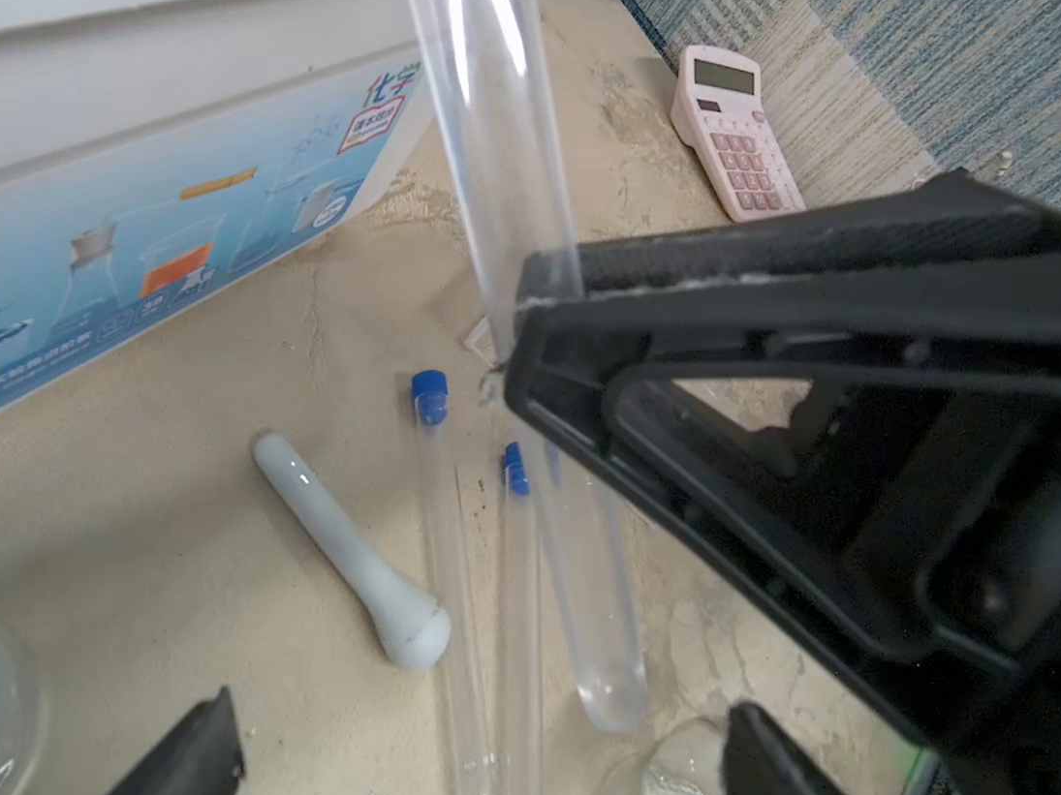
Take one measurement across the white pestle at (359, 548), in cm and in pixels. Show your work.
Real size ~ 9.6 cm
Edges: (281, 434), (436, 661)
Apparent size = sqrt((436 - 281)**2 + (661 - 434)**2) = 275 px
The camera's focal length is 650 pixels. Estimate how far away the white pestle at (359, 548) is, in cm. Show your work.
Depth = focal length * real size / apparent size = 650 * 9.6 / 275 = 22.7 cm
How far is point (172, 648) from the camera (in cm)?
20.6
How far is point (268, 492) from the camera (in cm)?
24.4
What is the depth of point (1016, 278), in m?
0.080
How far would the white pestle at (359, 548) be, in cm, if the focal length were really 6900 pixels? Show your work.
Depth = focal length * real size / apparent size = 6900 * 9.6 / 275 = 240.9 cm
